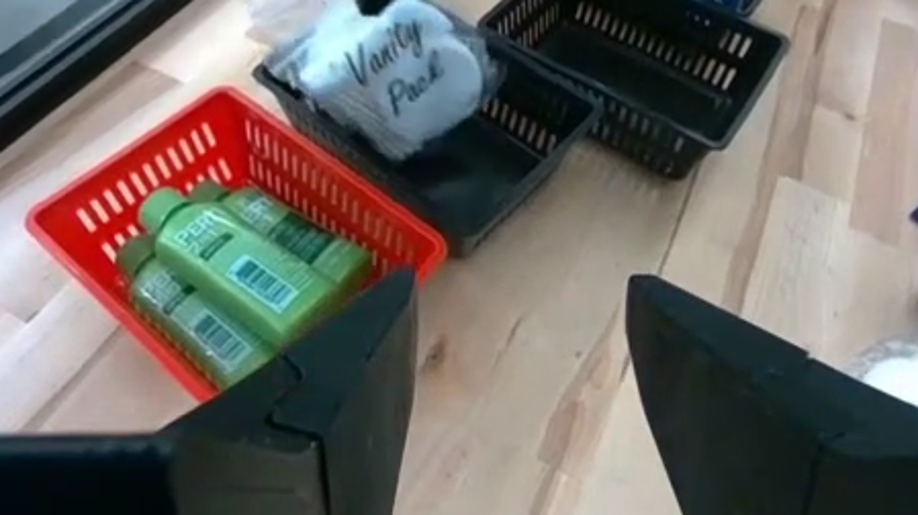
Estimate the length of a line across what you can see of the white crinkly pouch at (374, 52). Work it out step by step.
Actual span: about 9.1 cm
Endpoints: (327, 14), (458, 121)
Span in the image = sqrt((458 - 327)^2 + (121 - 14)^2) = 169 px
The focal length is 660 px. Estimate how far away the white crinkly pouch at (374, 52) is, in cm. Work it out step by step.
Depth = focal length * actual span / span in the image = 660 * 9.1 / 169 = 35.5 cm
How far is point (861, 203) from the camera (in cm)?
38.7
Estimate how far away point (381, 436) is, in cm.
8.0
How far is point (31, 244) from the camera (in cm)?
34.0
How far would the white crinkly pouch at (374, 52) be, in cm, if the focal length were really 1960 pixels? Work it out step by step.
Depth = focal length * actual span / span in the image = 1960 * 9.1 / 169 = 105.5 cm
